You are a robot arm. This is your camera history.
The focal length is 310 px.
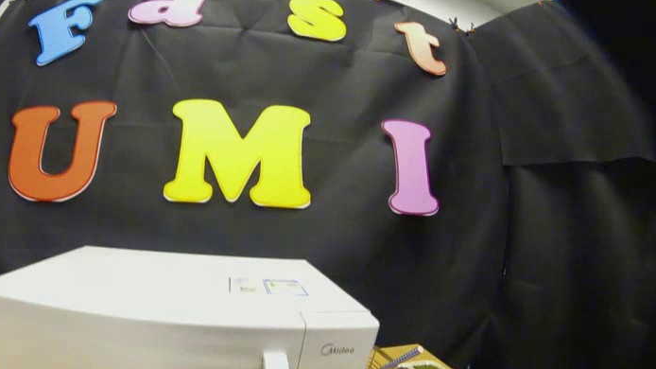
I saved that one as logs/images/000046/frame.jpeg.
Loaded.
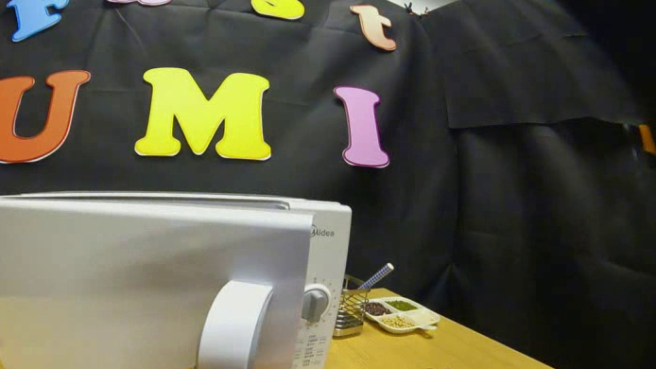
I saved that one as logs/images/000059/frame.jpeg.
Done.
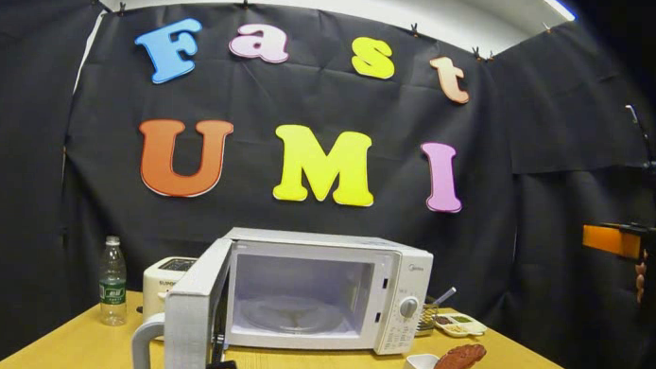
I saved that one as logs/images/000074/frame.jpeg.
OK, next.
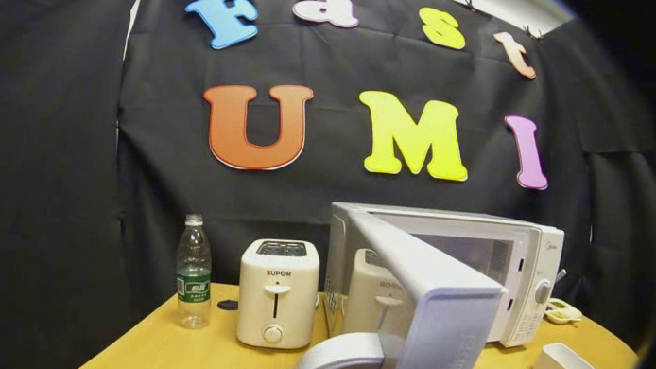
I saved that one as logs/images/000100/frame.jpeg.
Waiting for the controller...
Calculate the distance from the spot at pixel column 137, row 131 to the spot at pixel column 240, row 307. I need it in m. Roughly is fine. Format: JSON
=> {"result_m": 0.63}
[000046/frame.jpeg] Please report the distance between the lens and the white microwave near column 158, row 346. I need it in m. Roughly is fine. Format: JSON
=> {"result_m": 0.17}
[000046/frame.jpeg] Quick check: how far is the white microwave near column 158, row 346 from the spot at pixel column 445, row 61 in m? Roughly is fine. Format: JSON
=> {"result_m": 1.19}
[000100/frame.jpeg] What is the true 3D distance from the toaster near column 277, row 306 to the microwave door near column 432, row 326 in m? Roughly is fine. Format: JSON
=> {"result_m": 0.34}
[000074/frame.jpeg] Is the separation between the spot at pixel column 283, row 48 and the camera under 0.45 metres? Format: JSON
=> {"result": false}
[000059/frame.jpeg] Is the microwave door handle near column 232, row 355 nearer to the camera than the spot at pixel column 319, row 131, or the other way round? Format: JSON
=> {"result": "microwave door handle near column 232, row 355"}
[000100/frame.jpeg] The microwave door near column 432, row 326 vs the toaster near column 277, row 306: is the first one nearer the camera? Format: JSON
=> {"result": true}
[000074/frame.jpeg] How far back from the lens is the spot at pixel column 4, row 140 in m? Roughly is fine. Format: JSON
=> {"result_m": 0.45}
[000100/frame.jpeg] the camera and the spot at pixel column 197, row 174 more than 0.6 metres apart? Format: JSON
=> {"result": true}
